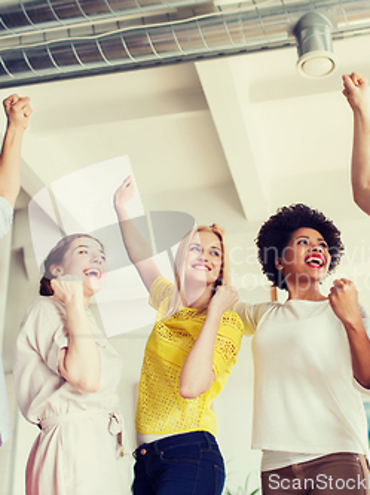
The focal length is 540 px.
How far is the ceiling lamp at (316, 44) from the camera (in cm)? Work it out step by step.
Opposite edges: (310, 11), (317, 77)
True size ≈ 23.3 cm
Size in pixels = √((317 - 310)² + (77 - 11)²) = 66 px
Distance = focal length · true size / size in pixels = 540 · 23.3 / 66 = 190.6 cm
